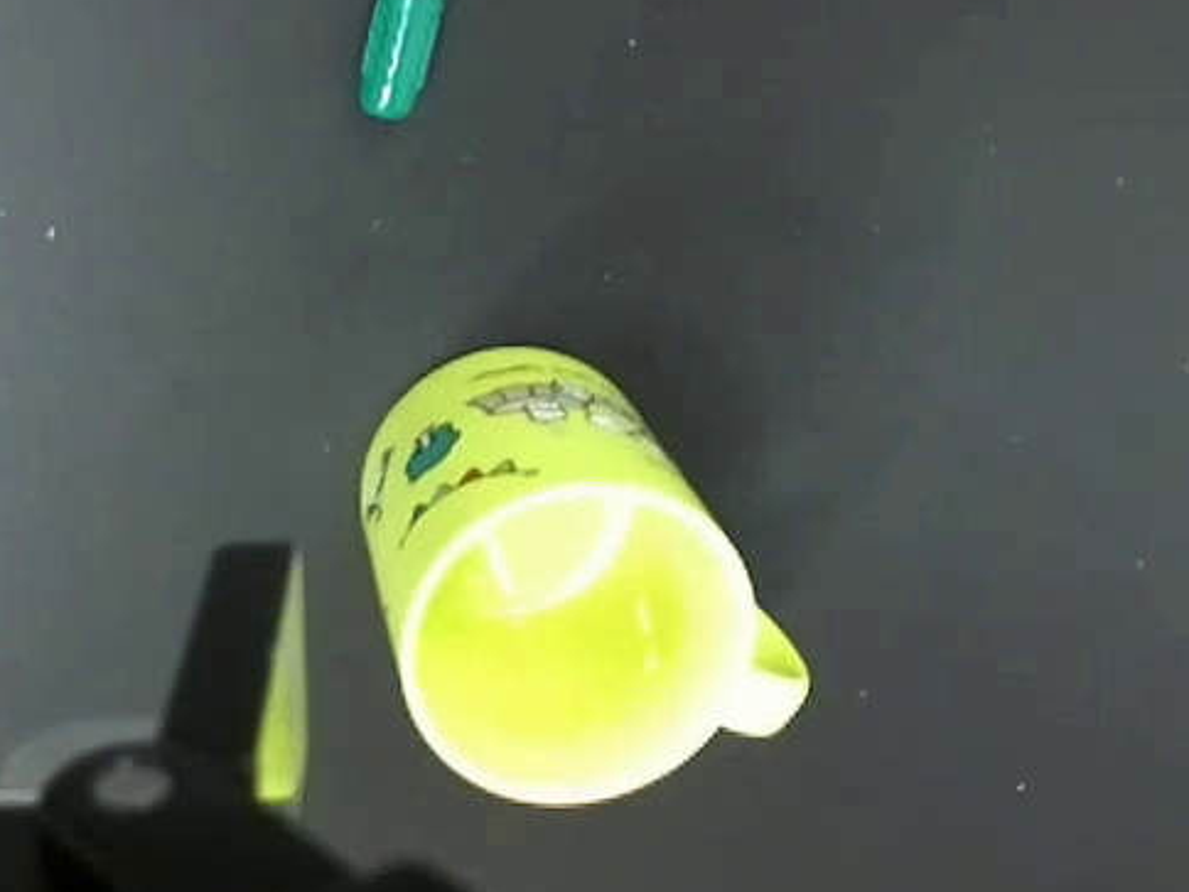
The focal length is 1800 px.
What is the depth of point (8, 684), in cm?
51.4
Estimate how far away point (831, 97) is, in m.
0.490
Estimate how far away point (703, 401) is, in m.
0.518
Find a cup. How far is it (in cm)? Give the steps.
Position in the image: (571, 618)
Edges: (426, 376), (657, 781)
Apparent size = sqrt((657 - 426)**2 + (781 - 376)**2) = 466 px
True size ~ 12.2 cm
Depth = focal length * true size / apparent size = 1800 * 12.2 / 466 = 47.1 cm
